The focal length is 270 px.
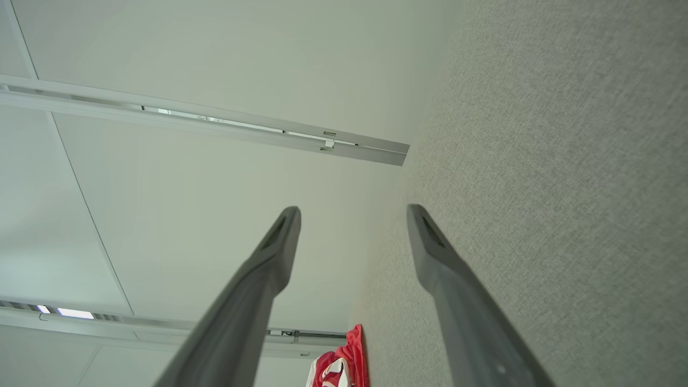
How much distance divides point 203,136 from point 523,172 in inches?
30.38

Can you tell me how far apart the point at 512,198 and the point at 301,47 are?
601 mm

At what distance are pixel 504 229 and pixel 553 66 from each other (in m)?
0.118

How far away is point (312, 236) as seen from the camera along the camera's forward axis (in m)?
0.962

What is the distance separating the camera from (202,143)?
29.38 inches

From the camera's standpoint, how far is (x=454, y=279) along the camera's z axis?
0.076 meters

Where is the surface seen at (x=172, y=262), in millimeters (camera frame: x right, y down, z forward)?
(-649, 266, 992)

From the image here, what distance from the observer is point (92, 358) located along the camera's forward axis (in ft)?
3.526

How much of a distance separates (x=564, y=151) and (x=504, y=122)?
0.203ft

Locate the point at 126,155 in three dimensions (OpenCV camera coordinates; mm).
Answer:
(-627, -108, 744)

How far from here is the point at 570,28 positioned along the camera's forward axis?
165 millimetres

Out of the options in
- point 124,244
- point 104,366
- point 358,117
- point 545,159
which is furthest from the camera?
point 104,366

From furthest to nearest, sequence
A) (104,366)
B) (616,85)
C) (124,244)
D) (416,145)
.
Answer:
(104,366) → (124,244) → (416,145) → (616,85)

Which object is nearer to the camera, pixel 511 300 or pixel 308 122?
pixel 511 300

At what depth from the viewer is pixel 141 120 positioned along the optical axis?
2.217ft

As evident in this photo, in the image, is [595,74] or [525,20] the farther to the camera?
[525,20]

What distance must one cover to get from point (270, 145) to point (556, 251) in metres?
0.718

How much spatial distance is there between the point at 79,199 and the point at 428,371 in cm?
108.7

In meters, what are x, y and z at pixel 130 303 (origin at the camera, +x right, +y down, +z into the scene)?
(-0.915, 0.479, 1.105)

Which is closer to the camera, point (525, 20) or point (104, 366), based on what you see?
point (525, 20)

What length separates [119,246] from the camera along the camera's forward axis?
3.051 feet

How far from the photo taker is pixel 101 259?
95.9 cm

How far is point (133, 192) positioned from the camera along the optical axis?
0.814 m
